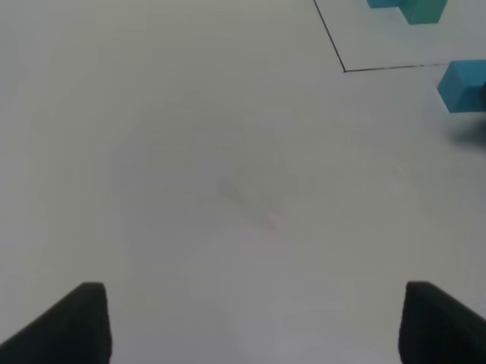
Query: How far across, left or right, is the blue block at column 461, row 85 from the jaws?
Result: Roughly 22.3 centimetres to the right for the blue block at column 461, row 85.
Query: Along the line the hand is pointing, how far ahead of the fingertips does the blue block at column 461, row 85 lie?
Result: 38.6 centimetres or so.
